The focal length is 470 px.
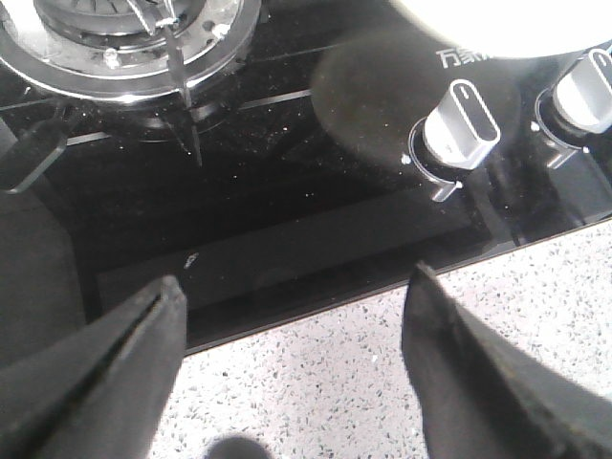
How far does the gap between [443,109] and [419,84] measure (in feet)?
0.165

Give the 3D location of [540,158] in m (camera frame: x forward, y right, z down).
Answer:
(0.300, 0.148, -0.032)

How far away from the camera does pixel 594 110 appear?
29.0 cm

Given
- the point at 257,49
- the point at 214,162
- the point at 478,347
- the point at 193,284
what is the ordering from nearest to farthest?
the point at 478,347 → the point at 193,284 → the point at 214,162 → the point at 257,49

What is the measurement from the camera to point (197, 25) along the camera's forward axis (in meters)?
0.305

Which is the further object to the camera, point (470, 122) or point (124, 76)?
point (124, 76)

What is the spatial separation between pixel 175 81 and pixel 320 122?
0.297ft

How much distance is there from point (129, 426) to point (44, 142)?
0.230 metres

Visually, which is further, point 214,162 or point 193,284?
point 214,162

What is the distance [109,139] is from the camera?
275 mm

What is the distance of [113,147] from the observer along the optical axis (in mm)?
273

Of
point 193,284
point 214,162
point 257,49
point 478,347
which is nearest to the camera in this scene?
point 478,347

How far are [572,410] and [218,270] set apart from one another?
0.202 meters

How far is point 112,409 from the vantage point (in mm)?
79

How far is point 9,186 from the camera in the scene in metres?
0.256

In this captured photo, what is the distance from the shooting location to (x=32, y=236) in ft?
0.806

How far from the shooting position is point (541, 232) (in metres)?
0.278

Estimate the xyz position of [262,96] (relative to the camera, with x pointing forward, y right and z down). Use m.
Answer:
(0.301, -0.028, -0.072)

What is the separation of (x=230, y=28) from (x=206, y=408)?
23.2cm

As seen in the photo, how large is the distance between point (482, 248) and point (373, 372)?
9.6 cm

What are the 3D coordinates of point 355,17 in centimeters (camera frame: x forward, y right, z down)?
(33.9, 3.5, -13.7)

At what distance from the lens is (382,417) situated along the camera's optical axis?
0.227 m

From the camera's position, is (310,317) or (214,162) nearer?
(310,317)
